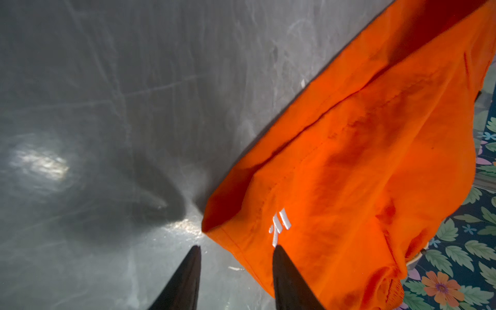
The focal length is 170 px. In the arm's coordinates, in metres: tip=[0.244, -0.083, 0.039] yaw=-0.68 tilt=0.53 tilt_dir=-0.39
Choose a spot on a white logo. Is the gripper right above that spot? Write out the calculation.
White logo: at (279, 226)
Where the gripper would land: (222, 234)
Error right in the image ≈ 0.051 m
Error up in the image ≈ -0.017 m, after correcting for the viewing angle (in raw pixels, the point is above the landing spot)
Image right, in the arm's axes = (cos(yaw), sin(yaw)) = (cos(-0.68), sin(-0.68)) = (0.778, -0.629)
Image up, in the arm's axes = (-sin(yaw), cos(yaw)) = (0.629, 0.778)
Move = error right × image right + error up × image up = 0.051 × (0.778, -0.629) + (-0.017) × (0.629, 0.778) = (0.029, -0.045) m
New position = tip + move = (0.244, -0.083) + (0.029, -0.045) = (0.273, -0.128) m
Length of the move = √(0.029² + (-0.045)²) = 0.054 m
Lined up (within 0.02 m)? 0.054 ≥ 0.02, so no
